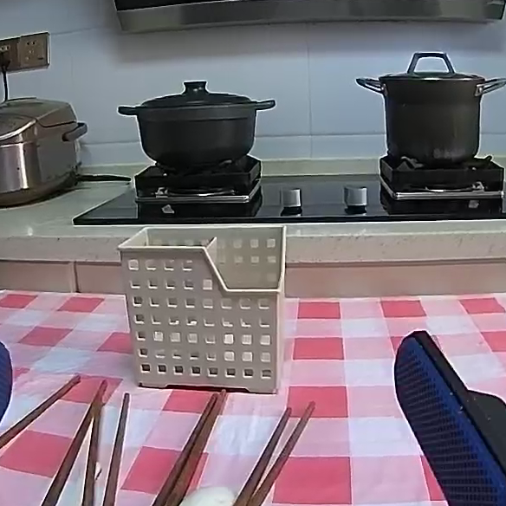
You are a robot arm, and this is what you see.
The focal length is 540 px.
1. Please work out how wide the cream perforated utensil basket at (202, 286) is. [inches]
5.7
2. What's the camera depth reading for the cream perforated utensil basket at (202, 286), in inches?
18.9
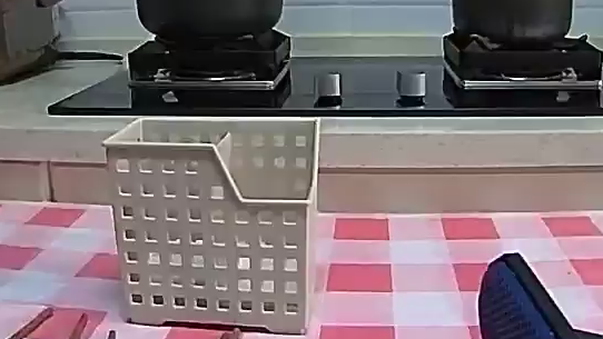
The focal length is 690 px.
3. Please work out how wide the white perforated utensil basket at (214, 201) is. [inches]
5.7
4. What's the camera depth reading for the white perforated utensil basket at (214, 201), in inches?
18.9
